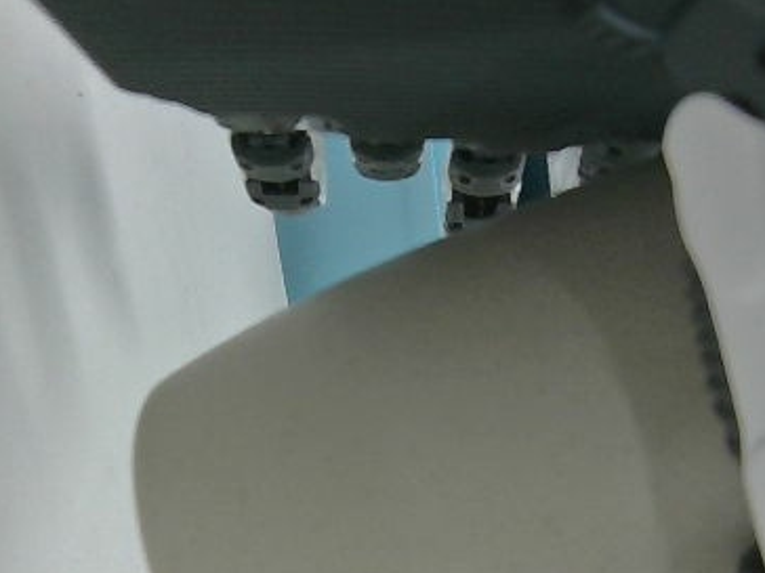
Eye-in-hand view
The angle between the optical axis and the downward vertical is 82 degrees.
